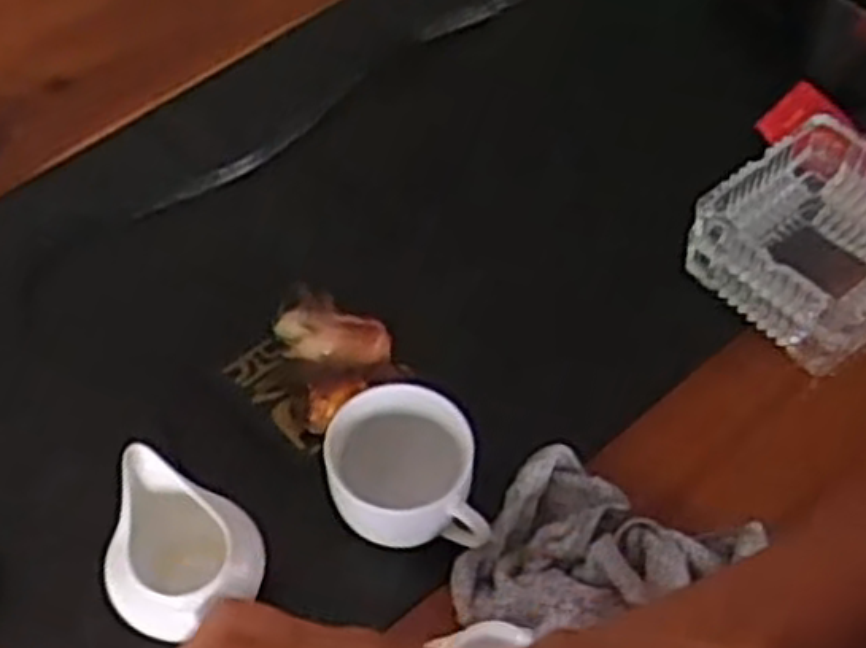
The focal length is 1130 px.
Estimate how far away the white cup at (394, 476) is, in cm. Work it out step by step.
Opposite edges: (321, 452), (475, 452)
Physical span ~ 8.3 cm
Span in pixels = 475 - 321 = 154 px
Distance from the camera = focal length * physical span / span in pixels = 1130 * 8.3 / 154 = 60.9 cm
